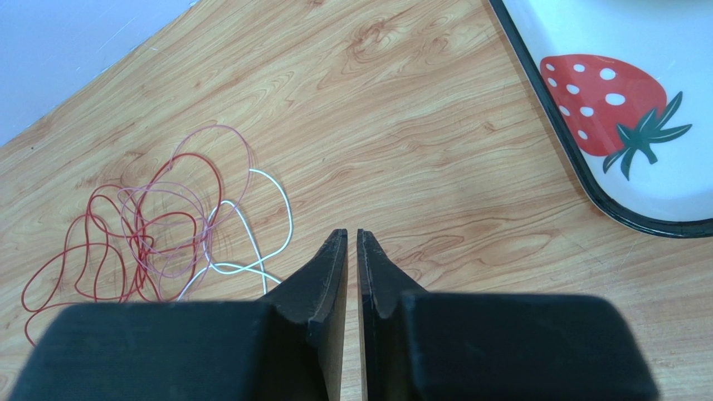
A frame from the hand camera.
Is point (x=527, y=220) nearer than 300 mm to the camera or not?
yes

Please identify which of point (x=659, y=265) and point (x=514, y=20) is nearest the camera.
I'd say point (x=659, y=265).

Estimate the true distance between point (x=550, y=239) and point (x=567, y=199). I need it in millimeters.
They're about 27 mm apart.

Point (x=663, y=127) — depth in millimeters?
Roughly 199 mm.

